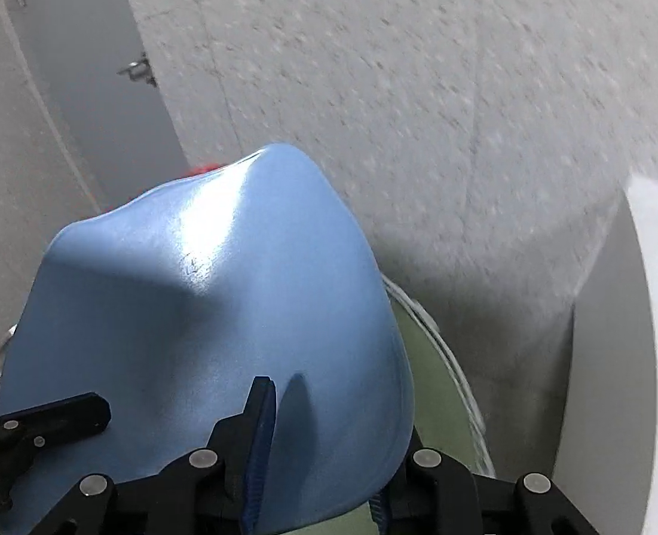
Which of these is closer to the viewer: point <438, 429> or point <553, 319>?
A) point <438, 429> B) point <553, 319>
A)
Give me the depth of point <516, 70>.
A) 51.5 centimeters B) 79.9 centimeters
A)
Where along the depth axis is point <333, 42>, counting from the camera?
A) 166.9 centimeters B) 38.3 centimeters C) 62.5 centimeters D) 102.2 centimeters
C)
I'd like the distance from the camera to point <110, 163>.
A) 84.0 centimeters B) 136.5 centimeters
B)
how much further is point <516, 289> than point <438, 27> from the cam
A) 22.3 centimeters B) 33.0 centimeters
B)
